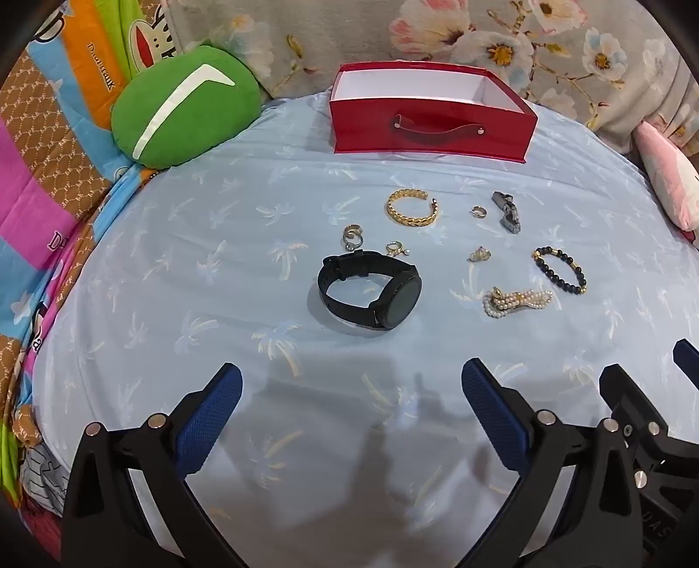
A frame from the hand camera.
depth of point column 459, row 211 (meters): 0.29
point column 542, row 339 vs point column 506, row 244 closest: point column 542, row 339
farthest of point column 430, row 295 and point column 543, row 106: point column 543, row 106
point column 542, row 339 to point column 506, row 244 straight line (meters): 0.11
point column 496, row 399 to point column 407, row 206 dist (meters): 0.25
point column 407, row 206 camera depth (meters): 0.30
